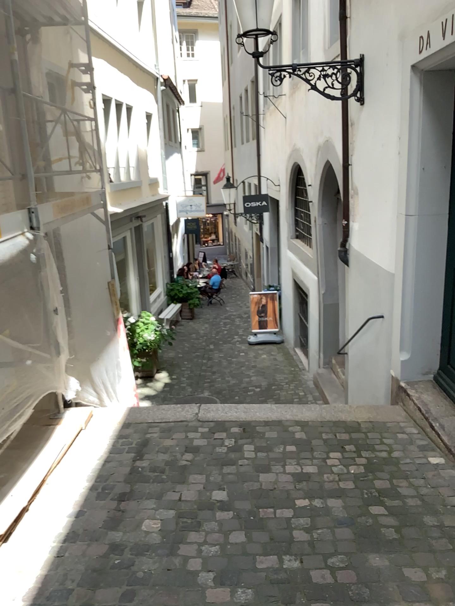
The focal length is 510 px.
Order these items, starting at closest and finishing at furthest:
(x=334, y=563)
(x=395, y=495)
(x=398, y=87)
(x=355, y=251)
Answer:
(x=334, y=563)
(x=395, y=495)
(x=398, y=87)
(x=355, y=251)

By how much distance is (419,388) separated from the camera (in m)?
3.94

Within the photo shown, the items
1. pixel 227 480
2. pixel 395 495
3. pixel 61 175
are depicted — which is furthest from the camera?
pixel 61 175

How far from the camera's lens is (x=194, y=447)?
3.52 m

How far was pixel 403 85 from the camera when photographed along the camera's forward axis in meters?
3.69

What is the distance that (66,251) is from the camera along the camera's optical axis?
14.7ft

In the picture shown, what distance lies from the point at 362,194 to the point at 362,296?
96cm

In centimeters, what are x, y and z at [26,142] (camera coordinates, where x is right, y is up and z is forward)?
(-140, 110, 351)

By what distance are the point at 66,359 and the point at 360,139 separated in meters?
3.29

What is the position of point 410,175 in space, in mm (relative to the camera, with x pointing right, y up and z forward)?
(1334, 927, 3723)

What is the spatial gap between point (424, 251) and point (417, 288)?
297 millimetres

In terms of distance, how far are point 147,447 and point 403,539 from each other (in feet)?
5.97

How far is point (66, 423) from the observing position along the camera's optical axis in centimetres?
396

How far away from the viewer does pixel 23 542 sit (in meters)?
2.45

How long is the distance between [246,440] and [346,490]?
945mm

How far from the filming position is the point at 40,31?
3850mm

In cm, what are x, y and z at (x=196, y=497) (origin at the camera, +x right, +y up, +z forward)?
(-18, -109, 282)

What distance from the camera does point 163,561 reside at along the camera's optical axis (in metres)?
2.26

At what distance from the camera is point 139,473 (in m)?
3.13

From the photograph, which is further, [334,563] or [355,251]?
[355,251]

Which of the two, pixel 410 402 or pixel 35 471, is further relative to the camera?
pixel 410 402

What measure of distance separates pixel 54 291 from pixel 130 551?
2.19 metres

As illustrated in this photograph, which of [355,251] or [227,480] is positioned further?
[355,251]
